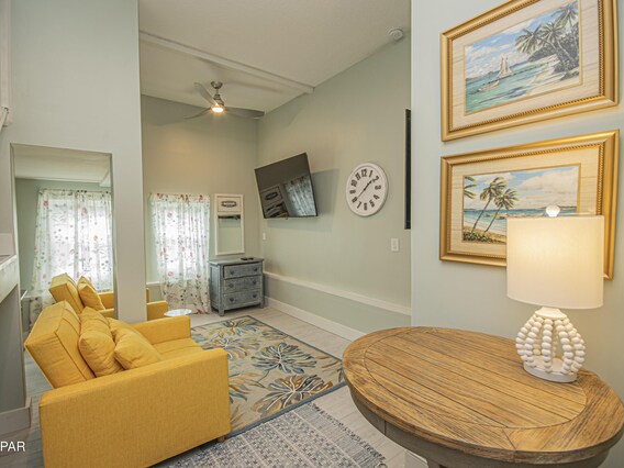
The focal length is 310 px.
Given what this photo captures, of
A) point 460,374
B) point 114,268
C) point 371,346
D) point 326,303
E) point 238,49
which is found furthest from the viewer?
point 326,303

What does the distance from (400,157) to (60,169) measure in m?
3.33

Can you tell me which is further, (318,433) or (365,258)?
(365,258)

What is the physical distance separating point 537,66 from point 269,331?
362cm

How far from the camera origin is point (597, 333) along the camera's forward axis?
47.9 inches

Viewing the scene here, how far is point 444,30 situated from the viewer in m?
1.61

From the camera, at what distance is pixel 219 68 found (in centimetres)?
366

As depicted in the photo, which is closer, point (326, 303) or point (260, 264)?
point (326, 303)

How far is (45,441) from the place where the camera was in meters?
1.41

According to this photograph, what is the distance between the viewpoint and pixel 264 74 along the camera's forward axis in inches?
150

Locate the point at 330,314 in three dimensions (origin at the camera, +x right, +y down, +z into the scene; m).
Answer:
(0.23, 1.05, 4.06)

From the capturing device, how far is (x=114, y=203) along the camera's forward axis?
2409mm

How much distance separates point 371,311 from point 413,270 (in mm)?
1850

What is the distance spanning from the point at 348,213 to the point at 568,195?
2.64 meters

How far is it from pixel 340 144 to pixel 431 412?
11.3ft

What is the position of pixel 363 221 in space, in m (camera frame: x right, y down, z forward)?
(0.59, -0.15, 3.67)

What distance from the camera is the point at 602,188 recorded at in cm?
117

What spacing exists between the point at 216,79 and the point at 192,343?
3219 mm

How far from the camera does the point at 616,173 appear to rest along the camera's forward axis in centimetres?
114

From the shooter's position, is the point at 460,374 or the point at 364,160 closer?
the point at 460,374

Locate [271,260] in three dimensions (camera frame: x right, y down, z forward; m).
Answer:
(-0.69, 0.45, 5.21)

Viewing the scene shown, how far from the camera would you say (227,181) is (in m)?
5.09

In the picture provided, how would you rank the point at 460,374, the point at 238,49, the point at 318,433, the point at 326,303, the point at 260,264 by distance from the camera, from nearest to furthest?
the point at 460,374 < the point at 318,433 < the point at 238,49 < the point at 326,303 < the point at 260,264
